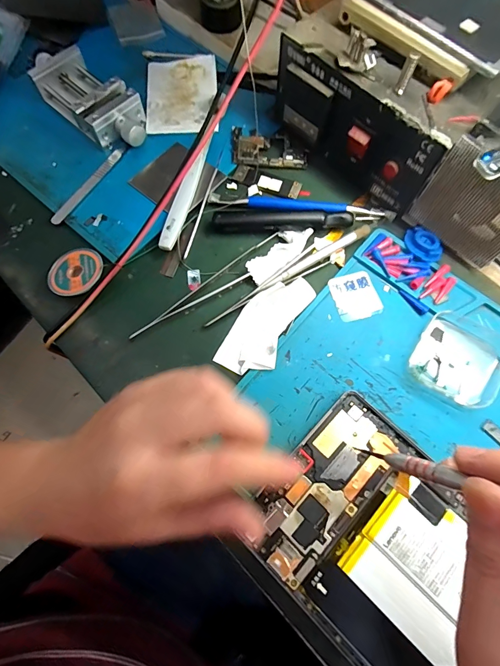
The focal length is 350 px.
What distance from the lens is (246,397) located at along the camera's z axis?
0.267m

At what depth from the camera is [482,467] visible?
14.4cm

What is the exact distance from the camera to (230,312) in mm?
289

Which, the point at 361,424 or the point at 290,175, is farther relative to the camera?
the point at 290,175

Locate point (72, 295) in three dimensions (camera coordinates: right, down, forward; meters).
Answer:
(-0.141, -0.030, 0.282)

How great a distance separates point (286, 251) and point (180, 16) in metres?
0.319

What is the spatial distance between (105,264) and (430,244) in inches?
10.87

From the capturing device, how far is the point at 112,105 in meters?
0.326

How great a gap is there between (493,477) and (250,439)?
103 mm

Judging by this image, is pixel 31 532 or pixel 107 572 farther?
pixel 107 572

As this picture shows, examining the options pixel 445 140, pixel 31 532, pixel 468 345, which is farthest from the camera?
pixel 468 345

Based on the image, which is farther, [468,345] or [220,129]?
[220,129]

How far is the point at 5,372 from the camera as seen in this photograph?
1.107 meters

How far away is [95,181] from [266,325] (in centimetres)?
21.5

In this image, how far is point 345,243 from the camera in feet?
1.009

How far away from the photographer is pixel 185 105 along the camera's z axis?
0.362 m

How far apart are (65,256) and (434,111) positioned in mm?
307

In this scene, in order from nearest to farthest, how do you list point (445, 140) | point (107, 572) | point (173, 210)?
point (445, 140) < point (173, 210) < point (107, 572)

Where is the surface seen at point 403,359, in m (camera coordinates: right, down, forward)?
(0.121, 0.021, 0.279)

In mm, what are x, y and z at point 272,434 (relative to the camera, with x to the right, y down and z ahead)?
(17, 74, 258)

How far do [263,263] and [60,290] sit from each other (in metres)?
0.166

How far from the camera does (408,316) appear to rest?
11.46 inches

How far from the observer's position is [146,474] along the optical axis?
162 millimetres
